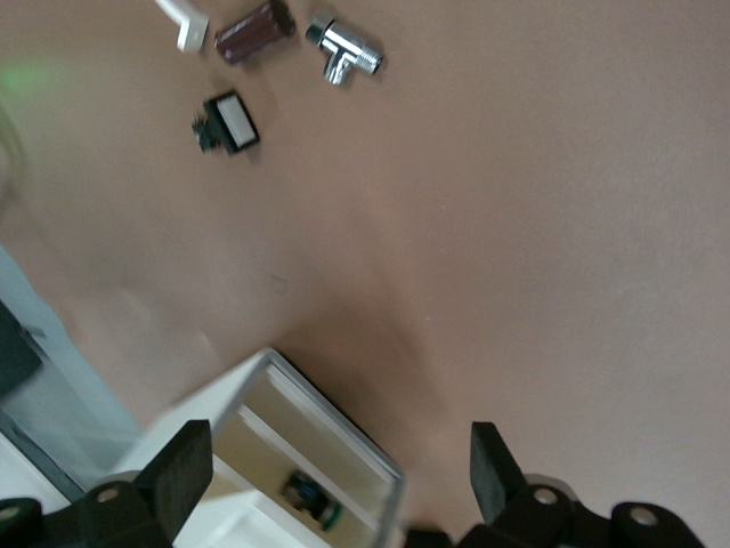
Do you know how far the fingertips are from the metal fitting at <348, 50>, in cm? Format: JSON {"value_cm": 28.4}
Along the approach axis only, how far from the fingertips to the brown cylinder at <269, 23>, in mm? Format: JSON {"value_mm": 187}
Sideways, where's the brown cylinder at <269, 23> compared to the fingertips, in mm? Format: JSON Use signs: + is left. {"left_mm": 64}
